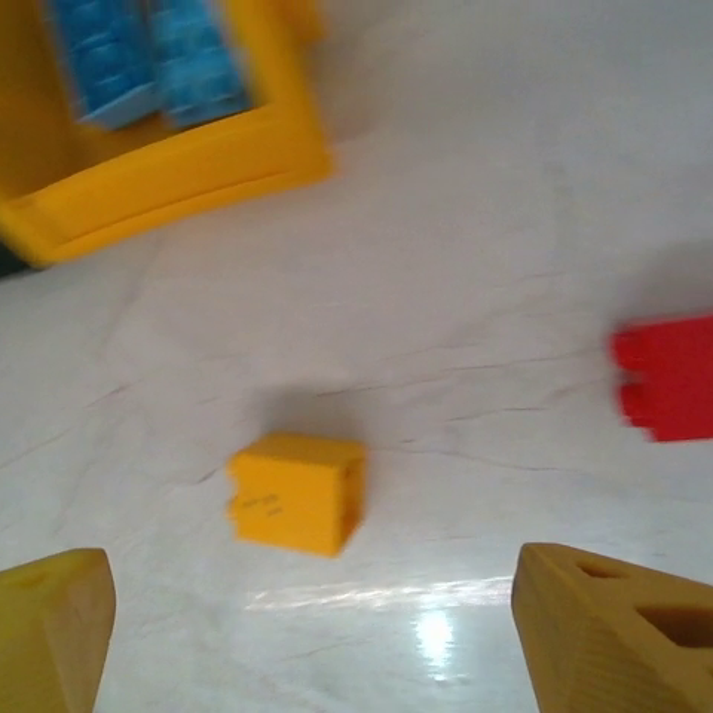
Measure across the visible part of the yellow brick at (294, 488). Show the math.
Physical size ≈ 4.1 cm
Endpoints: (287, 548), (302, 435)
Size in pixels = √((302 - 287)² + (548 - 435)²) = 114 px
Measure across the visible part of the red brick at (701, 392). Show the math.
Physical size ≈ 3.3 cm
Endpoints: (696, 316), (705, 438)
Size in pixels = √((705 - 696)² + (438 - 316)²) = 122 px
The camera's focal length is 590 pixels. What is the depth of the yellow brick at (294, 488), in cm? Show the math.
Distance from the camera = focal length × physical size / size in pixels = 590 × 4.1 / 114 = 21.2 cm
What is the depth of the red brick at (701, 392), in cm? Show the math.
Distance from the camera = focal length × physical size / size in pixels = 590 × 3.3 / 122 = 16.0 cm
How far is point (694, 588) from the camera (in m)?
0.073
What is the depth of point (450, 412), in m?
0.203
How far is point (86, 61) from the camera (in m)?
0.210
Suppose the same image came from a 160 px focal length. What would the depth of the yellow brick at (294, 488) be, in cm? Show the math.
Distance from the camera = focal length × physical size / size in pixels = 160 × 4.1 / 114 = 5.8 cm
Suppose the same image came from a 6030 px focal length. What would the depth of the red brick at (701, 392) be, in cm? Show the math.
Distance from the camera = focal length × physical size / size in pixels = 6030 × 3.3 / 122 = 163.1 cm
